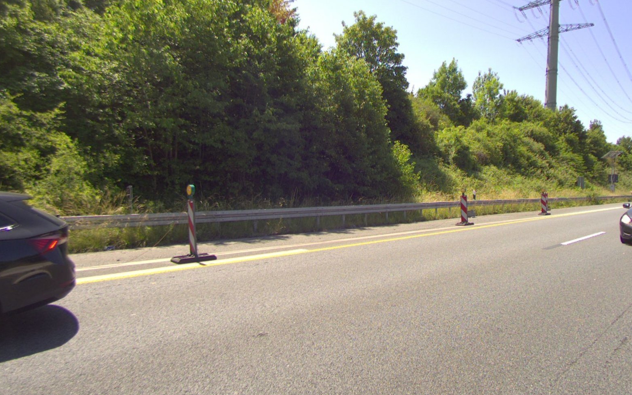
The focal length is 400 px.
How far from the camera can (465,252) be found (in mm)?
9155

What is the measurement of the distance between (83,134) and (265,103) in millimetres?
6760

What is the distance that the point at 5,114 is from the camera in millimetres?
11148

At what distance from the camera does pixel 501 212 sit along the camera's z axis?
23.9 m

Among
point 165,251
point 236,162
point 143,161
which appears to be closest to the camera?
point 165,251

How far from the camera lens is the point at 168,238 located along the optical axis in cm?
1099

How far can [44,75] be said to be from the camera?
13.0 metres

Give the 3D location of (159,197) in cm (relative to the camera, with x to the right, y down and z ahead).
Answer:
(-589, -1, 1546)

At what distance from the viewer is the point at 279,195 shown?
18959 millimetres

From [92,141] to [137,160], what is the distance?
1550 millimetres

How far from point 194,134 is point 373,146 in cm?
877

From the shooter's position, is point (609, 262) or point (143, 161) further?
point (143, 161)

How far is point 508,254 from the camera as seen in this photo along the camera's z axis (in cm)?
870

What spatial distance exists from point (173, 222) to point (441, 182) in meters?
20.6

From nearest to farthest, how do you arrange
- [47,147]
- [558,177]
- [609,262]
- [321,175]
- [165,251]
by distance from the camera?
[609,262] < [165,251] < [47,147] < [321,175] < [558,177]

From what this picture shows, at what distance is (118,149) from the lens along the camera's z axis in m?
14.5

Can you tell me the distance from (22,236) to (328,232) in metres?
9.89

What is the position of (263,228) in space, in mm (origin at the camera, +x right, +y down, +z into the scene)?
(-1656, 950, 13036)

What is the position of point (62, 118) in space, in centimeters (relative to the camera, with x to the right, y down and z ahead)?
(-817, -247, 1330)

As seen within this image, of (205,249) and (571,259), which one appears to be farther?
(205,249)

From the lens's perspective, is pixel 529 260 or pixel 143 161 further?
pixel 143 161

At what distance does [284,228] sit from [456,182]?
719 inches

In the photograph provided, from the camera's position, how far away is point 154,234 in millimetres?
10800
